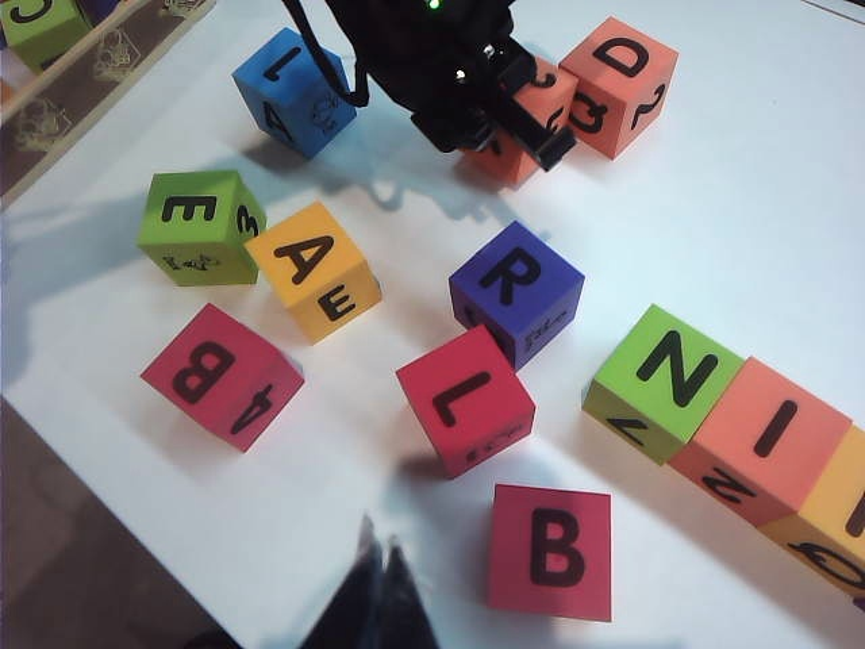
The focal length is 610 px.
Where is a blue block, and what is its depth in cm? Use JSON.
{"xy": [293, 91], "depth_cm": 38.5}
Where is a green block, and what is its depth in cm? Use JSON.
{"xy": [200, 225], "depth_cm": 34.9}
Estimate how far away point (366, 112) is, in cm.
43.8
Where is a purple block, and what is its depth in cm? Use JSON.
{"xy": [514, 290], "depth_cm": 31.5}
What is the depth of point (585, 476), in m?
0.322
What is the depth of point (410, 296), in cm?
37.5
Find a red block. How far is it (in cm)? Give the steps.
Location: (462, 398)
Edge pixels: (439, 346), (497, 451)
Size in pixels = sqrt((497 - 439)^2 + (451 - 346)^2) = 120 px
Actual size: about 6.3 cm
Depth = focal length * actual size / size in pixels = 610 * 6.3 / 120 = 32.0 cm
